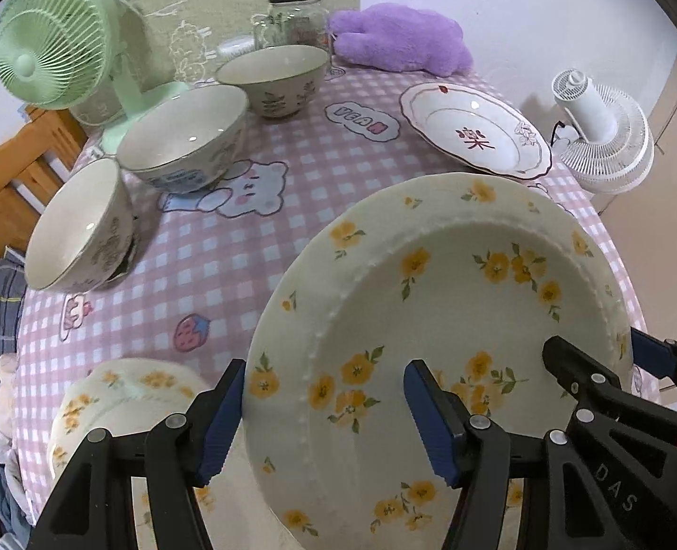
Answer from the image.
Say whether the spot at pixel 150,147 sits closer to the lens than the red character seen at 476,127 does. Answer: Yes
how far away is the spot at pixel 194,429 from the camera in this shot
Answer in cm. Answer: About 7 cm
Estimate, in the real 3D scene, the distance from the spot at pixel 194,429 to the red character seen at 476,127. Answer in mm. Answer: About 369 mm
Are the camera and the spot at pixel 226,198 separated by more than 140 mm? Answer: Yes
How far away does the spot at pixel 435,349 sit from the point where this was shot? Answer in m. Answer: About 0.13 m
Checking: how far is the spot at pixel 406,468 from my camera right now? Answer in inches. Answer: About 4 in
